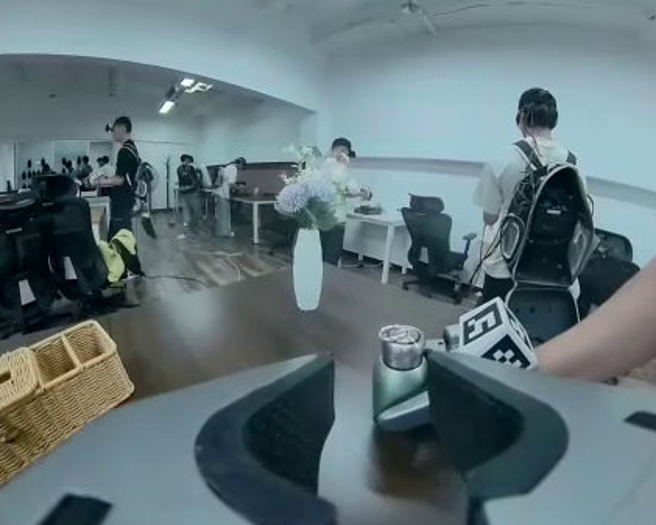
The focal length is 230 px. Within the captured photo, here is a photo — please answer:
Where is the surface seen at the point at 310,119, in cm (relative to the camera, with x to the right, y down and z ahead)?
(-31.6, -203.1, 304.7)

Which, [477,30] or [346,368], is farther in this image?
[477,30]

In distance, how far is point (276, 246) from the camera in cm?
384.9

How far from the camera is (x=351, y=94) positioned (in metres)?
2.726

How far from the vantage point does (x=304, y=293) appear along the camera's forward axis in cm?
61.1

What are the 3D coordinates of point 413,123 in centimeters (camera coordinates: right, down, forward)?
(93.8, -160.9, 230.0)

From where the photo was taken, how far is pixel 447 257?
6.345ft

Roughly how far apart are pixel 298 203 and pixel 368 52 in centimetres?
331.5

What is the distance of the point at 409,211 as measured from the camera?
198.7 cm

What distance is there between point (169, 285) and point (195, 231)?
101.94 inches

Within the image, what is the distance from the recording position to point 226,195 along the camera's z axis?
4.002 meters

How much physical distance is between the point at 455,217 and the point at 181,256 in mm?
3612

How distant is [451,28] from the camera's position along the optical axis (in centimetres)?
164.3

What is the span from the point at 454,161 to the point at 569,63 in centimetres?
163.2

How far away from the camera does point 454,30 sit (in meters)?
1.628

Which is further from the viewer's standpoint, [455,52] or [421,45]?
[421,45]

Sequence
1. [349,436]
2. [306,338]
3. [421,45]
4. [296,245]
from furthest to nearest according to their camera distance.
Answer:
[421,45]
[296,245]
[306,338]
[349,436]

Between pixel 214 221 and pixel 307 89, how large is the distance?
346.7cm

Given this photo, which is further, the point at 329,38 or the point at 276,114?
the point at 276,114

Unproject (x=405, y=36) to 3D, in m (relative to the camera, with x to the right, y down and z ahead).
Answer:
(0.809, -2.762, 2.005)

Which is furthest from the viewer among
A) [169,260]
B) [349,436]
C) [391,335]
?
[169,260]

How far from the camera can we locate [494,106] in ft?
5.459

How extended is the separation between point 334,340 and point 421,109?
273.6 cm
